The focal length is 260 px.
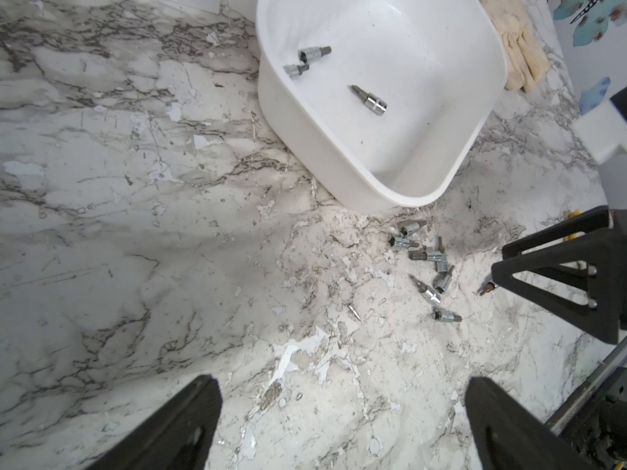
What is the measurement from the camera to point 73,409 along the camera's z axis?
0.474ft

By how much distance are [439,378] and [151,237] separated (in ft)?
0.83

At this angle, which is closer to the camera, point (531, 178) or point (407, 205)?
point (407, 205)

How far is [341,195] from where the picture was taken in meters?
0.20

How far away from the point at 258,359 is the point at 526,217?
368 millimetres

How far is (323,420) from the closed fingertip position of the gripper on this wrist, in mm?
117

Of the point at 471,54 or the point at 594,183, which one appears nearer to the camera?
the point at 471,54

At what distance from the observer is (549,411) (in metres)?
0.28

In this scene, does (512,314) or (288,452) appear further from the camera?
(512,314)

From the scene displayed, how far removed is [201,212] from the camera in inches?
7.22

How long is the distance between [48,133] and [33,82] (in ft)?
0.09

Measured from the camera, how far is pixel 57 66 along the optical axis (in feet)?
0.56

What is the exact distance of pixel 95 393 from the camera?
0.15 metres

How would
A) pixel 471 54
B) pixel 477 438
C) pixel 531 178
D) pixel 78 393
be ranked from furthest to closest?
pixel 531 178
pixel 471 54
pixel 78 393
pixel 477 438

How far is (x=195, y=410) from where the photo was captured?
87 millimetres

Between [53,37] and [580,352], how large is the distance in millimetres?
595

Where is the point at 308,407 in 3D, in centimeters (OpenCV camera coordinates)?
(-0.3, 11.3, 18.4)

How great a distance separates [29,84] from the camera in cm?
16.5

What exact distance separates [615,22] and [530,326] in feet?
1.89

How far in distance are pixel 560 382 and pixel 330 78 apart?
1.387 ft

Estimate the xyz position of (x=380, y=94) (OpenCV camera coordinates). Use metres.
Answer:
(0.068, -0.132, 0.260)

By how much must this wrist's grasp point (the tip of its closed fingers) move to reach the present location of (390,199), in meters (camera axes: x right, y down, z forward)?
(0.039, -0.073, 0.069)

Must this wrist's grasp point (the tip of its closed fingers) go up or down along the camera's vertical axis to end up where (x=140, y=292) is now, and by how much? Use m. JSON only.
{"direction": "up", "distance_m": 0.021}

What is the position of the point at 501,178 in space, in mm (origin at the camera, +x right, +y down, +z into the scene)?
(245, -70, 320)

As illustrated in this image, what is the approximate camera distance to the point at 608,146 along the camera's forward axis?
13.2cm

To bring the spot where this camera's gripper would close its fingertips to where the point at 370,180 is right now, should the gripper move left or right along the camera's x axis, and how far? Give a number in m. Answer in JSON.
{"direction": "right", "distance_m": 0.025}

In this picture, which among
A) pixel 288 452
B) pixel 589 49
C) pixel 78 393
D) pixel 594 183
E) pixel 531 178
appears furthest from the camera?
pixel 589 49
